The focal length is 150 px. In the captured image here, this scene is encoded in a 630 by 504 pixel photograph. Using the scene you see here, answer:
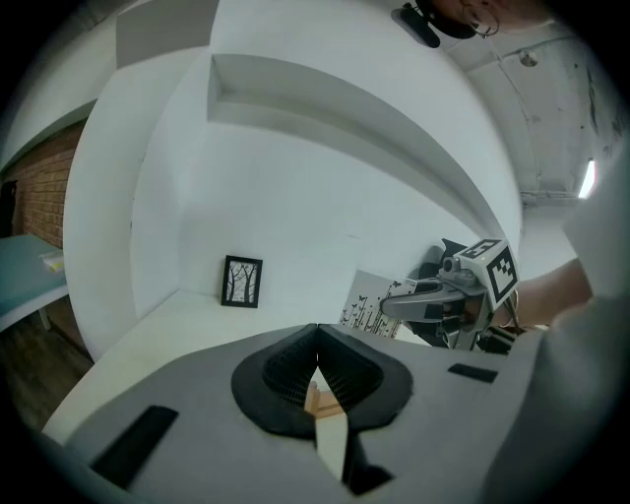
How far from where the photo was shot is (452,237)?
29.05 inches

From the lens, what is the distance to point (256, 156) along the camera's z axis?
397 millimetres

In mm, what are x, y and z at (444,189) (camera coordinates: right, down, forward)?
(739, -368, 662)

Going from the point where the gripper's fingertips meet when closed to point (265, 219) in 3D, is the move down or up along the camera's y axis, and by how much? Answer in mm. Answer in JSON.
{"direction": "up", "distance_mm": 158}

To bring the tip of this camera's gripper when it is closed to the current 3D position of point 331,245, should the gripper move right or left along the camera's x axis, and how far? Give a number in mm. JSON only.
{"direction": "right", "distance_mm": 44}

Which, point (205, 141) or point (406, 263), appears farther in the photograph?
point (406, 263)

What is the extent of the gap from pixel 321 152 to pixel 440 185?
707 millimetres

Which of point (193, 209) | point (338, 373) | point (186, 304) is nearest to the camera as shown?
point (338, 373)

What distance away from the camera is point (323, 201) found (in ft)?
1.579

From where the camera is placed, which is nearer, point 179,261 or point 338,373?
point 338,373

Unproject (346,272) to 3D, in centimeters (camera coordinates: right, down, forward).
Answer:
(11.1, 7.2, 54.5)

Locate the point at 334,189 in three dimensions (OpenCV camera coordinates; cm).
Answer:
(6.1, -21.9, 48.5)

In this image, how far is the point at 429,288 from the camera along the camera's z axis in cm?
18.5

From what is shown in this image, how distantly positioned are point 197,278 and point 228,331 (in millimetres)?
221

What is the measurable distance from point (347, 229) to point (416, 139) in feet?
1.555

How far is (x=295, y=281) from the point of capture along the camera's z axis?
1.623 ft

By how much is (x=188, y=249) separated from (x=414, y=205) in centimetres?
91.1

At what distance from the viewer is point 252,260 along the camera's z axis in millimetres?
435

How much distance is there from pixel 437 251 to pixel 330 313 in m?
0.689

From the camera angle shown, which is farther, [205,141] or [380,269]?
[380,269]

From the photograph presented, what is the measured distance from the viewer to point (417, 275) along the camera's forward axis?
67.0cm

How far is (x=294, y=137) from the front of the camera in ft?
1.368

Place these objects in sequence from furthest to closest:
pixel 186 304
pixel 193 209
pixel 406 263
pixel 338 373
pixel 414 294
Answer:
pixel 406 263
pixel 193 209
pixel 186 304
pixel 414 294
pixel 338 373

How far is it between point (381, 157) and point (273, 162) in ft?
1.399

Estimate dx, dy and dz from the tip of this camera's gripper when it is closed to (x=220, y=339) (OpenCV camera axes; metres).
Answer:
(-0.223, 0.139, 0.161)

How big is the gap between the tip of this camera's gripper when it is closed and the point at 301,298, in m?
0.418

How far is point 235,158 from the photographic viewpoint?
14.97 inches
